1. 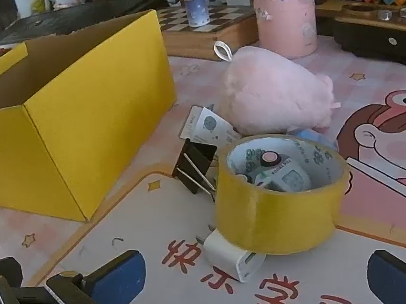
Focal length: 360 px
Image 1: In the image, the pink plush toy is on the right.
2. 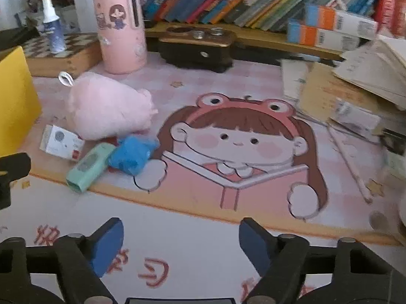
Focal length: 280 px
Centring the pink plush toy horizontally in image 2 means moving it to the right.
